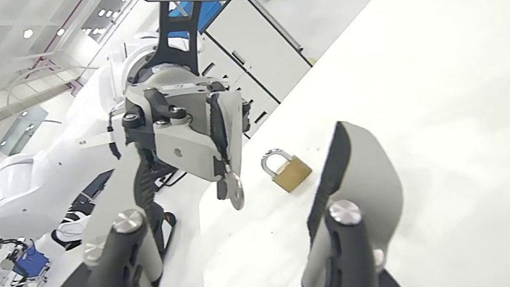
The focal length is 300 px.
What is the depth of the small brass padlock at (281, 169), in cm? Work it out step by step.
Actual size ≈ 4.2 cm
Edge pixels: (273, 180), (294, 155)
Size in the image = √((294 − 273)² + (180 − 155)²) = 33 px
Distance from the camera = focal length × actual size / size in the image = 300 × 4.2 / 33 = 38.2 cm
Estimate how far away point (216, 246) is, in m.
0.467
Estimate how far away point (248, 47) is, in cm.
229.2
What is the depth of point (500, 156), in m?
0.208
